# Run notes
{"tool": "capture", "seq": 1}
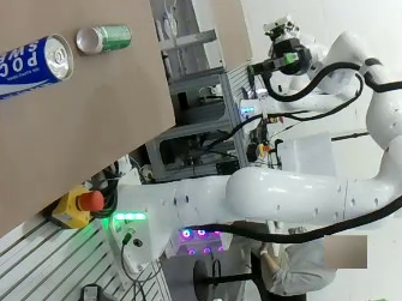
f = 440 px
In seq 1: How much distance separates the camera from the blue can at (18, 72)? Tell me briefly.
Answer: I'd estimate 0.435 meters.
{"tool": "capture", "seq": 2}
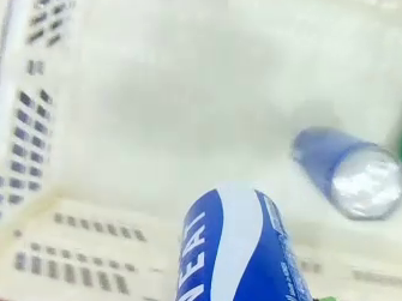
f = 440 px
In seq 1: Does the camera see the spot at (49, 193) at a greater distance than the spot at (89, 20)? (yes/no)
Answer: No
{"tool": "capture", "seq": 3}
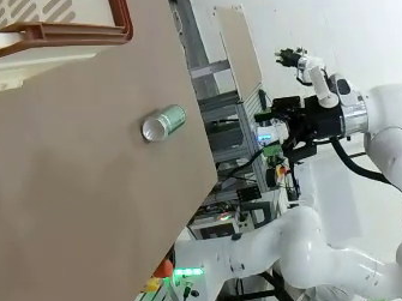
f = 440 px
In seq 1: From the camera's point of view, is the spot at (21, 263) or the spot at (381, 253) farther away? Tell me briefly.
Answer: It's the spot at (381, 253).
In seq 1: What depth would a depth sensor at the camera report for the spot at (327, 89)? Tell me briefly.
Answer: The camera is 1.130 meters from the spot at (327, 89).
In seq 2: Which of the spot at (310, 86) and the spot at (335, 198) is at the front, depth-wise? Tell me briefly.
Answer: Going with the spot at (335, 198).
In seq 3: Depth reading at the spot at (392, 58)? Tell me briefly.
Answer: That's 4.102 meters.
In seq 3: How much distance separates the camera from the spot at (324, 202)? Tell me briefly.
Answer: Somewhere near 2.945 meters.
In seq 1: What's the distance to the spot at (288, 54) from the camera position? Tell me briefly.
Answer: The camera is 1.054 meters from the spot at (288, 54).
